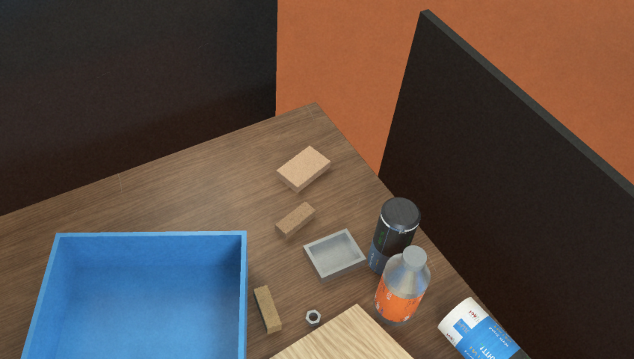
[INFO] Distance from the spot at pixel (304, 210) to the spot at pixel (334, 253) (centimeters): 8
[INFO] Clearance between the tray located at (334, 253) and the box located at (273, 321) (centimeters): 8
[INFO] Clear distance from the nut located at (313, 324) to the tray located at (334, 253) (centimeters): 5
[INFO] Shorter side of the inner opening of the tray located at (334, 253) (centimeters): 5
